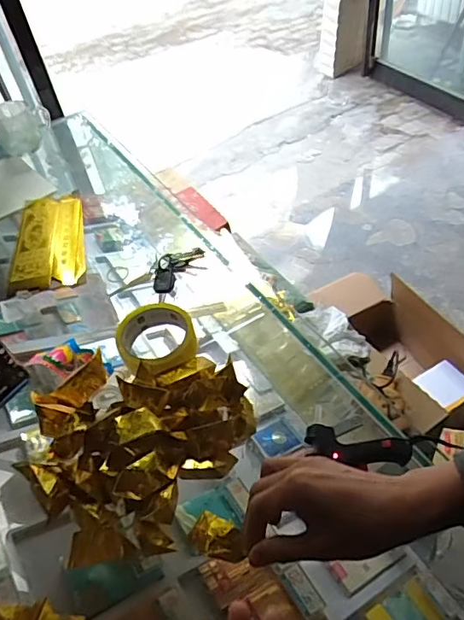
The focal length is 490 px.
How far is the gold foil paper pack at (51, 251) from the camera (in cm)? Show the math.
Edge pixels: (46, 197), (46, 289)
True size ≈ 15.2 cm
Apparent size = 289 − 197 = 92 px
Depth = focal length × true size / apparent size = 490 × 15.2 / 92 = 81.0 cm
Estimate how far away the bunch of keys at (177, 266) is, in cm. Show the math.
Edge pixels: (153, 290), (204, 250)
True size ≈ 9.6 cm
Apparent size = √((204 − 153)² + (290 − 250)²) = 65 px
Depth = focal length × true size / apparent size = 490 × 9.6 / 65 = 72.4 cm
